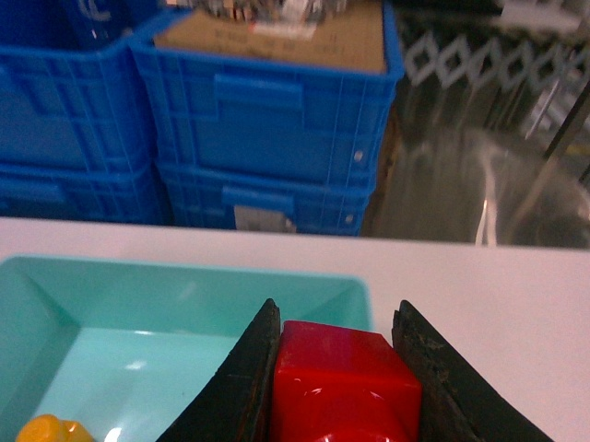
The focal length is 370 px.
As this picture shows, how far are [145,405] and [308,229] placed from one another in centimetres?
32.5

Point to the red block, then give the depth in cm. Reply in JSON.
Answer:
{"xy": [341, 378], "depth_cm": 7.7}

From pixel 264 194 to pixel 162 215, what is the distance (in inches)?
7.46

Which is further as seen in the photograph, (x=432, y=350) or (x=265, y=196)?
(x=265, y=196)

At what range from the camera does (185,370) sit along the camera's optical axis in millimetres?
353

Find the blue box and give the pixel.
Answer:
(184, 276)

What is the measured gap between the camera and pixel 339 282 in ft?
1.051

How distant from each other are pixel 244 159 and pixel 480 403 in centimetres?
47.4

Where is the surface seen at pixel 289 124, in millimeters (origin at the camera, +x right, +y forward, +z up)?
(-11, 462, 132)

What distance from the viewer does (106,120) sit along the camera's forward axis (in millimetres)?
449

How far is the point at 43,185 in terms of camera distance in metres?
0.503

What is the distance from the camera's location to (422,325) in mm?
84

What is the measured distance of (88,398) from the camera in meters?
0.329

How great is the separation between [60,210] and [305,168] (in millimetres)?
364

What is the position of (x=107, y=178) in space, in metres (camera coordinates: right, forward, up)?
(-0.257, 0.496, 0.070)

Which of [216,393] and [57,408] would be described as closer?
[216,393]

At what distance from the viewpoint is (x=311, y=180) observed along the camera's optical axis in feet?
1.697

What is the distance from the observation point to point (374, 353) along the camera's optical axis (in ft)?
0.300

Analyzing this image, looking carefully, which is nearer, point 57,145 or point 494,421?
point 494,421
